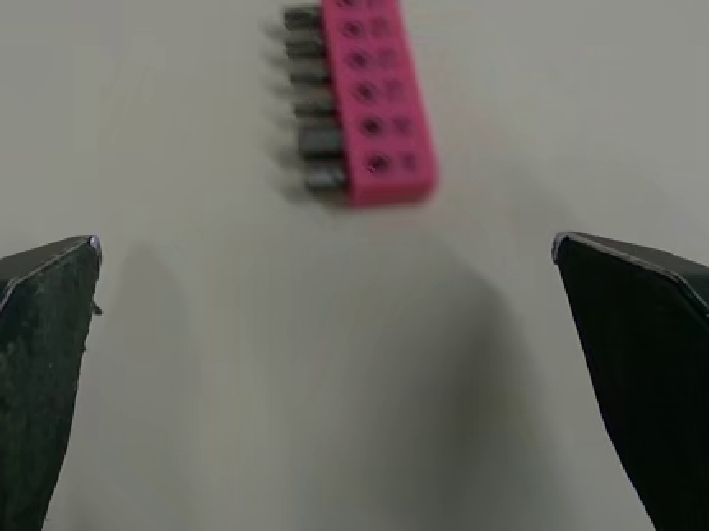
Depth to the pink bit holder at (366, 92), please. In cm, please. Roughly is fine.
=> 13 centimeters.
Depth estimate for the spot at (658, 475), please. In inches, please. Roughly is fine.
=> 3 inches.
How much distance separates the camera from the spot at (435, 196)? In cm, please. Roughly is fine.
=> 13 centimeters.
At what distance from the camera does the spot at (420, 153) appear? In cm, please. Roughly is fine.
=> 12 centimeters.
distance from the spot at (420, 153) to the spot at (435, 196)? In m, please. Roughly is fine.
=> 0.01 meters.
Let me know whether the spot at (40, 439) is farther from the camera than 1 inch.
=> Yes.
